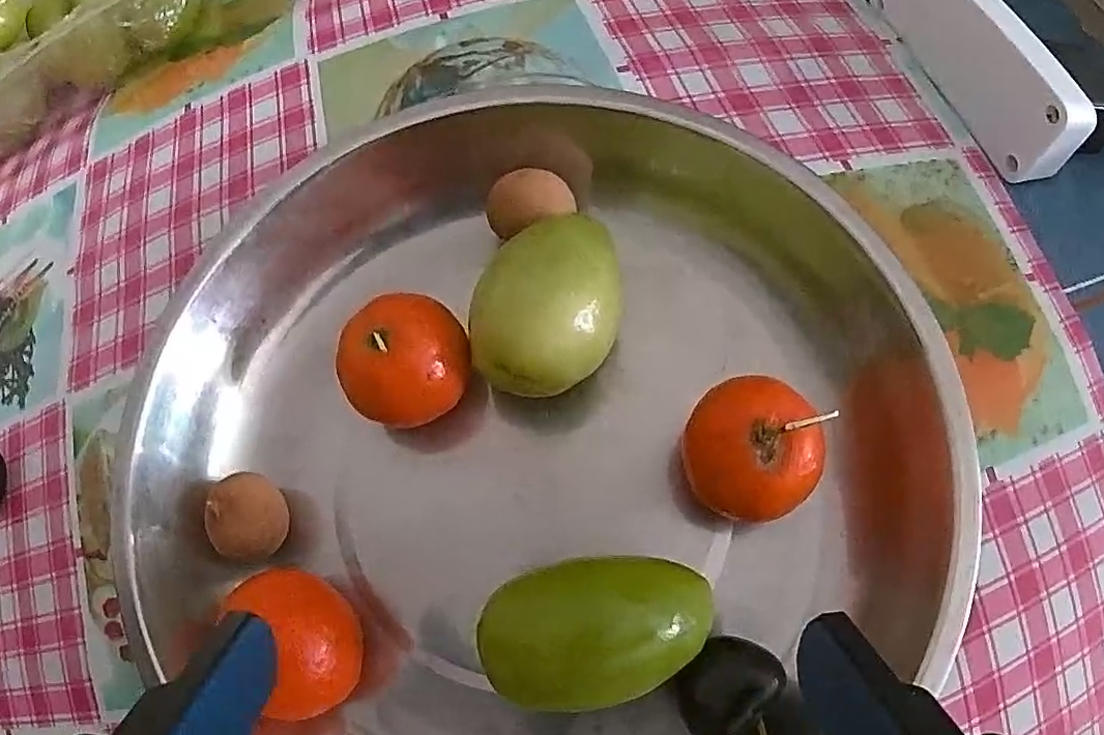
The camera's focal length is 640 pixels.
The steel plate at x=846, y=288 or the green mango at x=593, y=631: which one is nearer the camera? The green mango sits closer.
Next: overall length of the green mango at x=593, y=631. (Unit: cm) Roughly is fine. It comes to about 5 cm.
Depth reading at the stemmed cherry at x=728, y=699? (Unit: cm) Roughly is fine. I'd estimate 14 cm.
